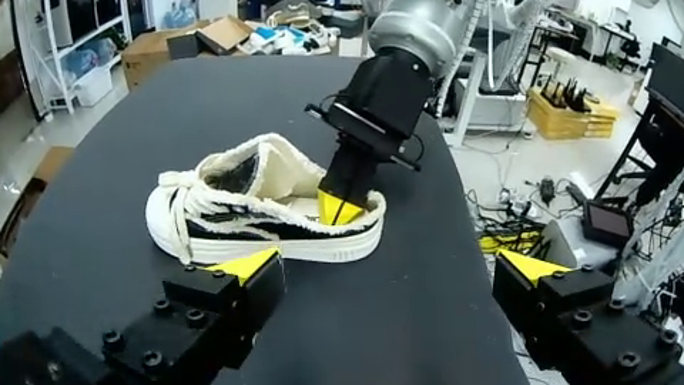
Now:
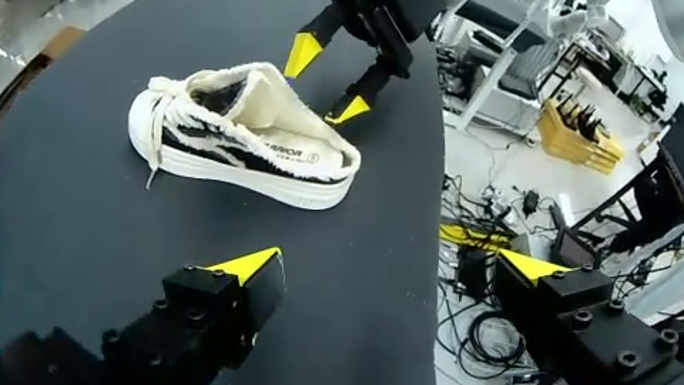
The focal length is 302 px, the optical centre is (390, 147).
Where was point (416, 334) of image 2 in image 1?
[492, 344]
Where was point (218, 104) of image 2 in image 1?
[236, 184]
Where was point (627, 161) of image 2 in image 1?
[623, 118]
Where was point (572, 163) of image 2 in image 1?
[572, 139]
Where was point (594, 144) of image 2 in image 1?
[587, 114]
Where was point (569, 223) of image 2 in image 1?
[589, 195]
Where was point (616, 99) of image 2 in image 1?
[592, 64]
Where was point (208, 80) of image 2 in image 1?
[218, 163]
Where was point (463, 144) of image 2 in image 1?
[466, 159]
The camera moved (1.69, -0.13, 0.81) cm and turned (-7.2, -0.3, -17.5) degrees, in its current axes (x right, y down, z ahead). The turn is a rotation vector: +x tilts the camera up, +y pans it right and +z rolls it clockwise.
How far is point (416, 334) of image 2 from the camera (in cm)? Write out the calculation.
Same point in image 1: (492, 344)
Lens distortion: too large to triangulate
Estimated depth ≈ 24.0 cm
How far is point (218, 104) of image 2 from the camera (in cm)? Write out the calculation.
Same point in image 1: (236, 184)
Lens distortion: too large to triangulate
Estimated depth ≈ 24.3 cm
